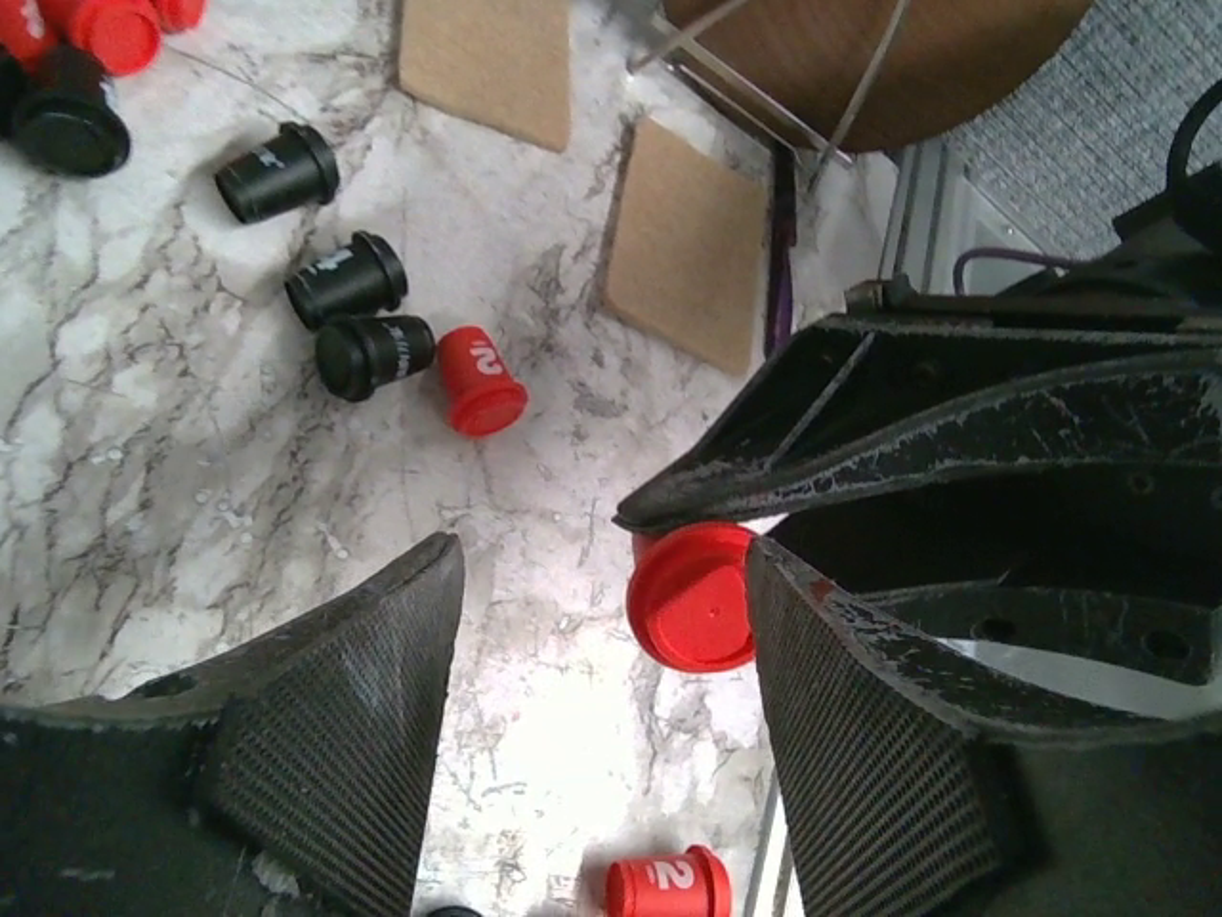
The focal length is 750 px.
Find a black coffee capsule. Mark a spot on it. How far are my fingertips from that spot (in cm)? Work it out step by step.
Where the fingertips would meet: at (579, 551), depth ≈ 15.0 cm
Black coffee capsule: at (363, 354), depth ≈ 29.5 cm
Forward = object depth - fingertip depth = 29.5 - 15.0 = 14.5 cm
Right of the fingertips ≈ -9.1 cm
Down from the fingertips ≈ -6.0 cm
Straight-line distance = √(forward² + right² + down²) = √(14.5² + (-9.1)² + (-6.0)²) = 18.1 cm
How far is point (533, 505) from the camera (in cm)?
34.7
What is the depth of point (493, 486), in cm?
34.0
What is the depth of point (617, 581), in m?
0.356
